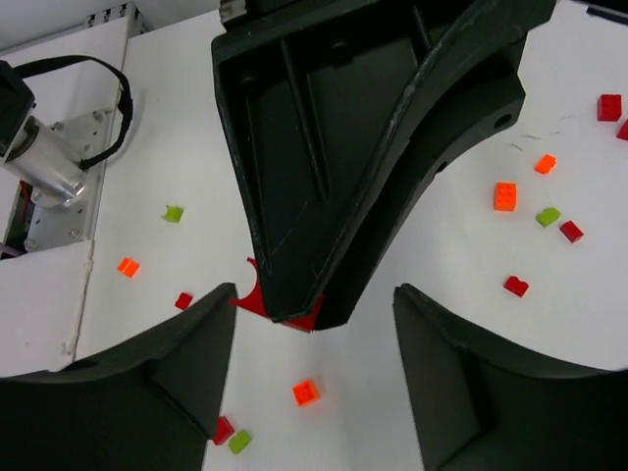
gripper pushed 200 mm where it points... still short of the orange lego at [504, 190]? (yes/no)
no
On which side, left or right, of the fingers is the orange lego at [504, 190]?
To center on the orange lego at [504, 190], the arm must translate right.
How far in front of the end effector tip, along its axis, is the small red plastic brick at [609, 103]? Report lengths in mm.
Counting only the direction the gripper points, the small red plastic brick at [609, 103] is ahead of the jaw tips by 240 mm.
what's the side-to-side gap from the fingers to the green brick at [550, 215]
Report lengths in mm.
The lateral shift required before the jaws line up with the green brick at [550, 215] is 199 mm right.
